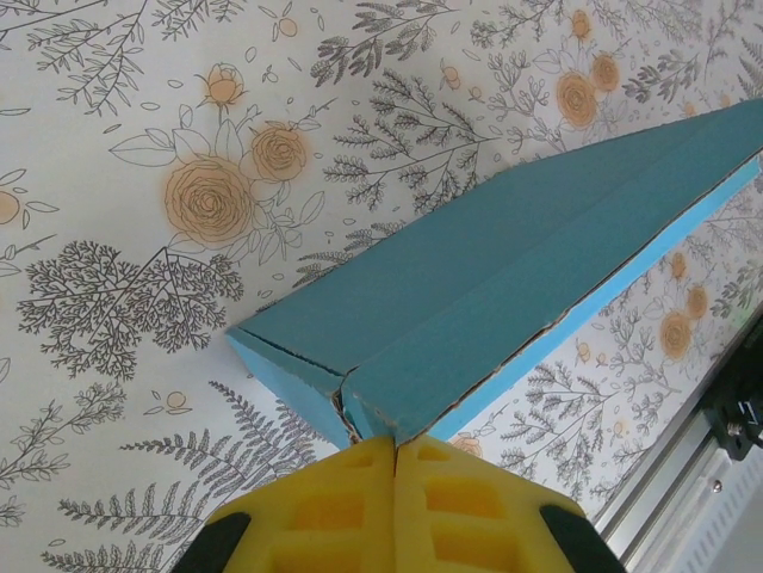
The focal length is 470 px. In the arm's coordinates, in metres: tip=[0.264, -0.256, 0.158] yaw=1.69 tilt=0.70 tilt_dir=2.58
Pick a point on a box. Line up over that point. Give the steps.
Box: pixel (398, 345)
Where the gripper would land: (346, 431)
Gap right in the image ≈ 0.013 m
Gap up in the image ≈ 0.021 m
Image right, in the arm's axes = (cos(yaw), sin(yaw)) = (cos(1.69), sin(1.69)) = (-0.119, 0.993)
Image up, in the arm's axes = (-sin(yaw), cos(yaw)) = (-0.993, -0.119)
Move = gap right × image right + gap up × image up = 0.013 × (-0.119, 0.993) + 0.021 × (-0.993, -0.119) = (-0.022, 0.010) m
New position = tip + move = (0.264, -0.256) + (-0.022, 0.010) = (0.242, -0.246) m
Distance to move = √((-0.022)² + 0.010²) = 0.024 m
Lined up before the move (within 0.02 m)? 0.024 ≥ 0.02, so no
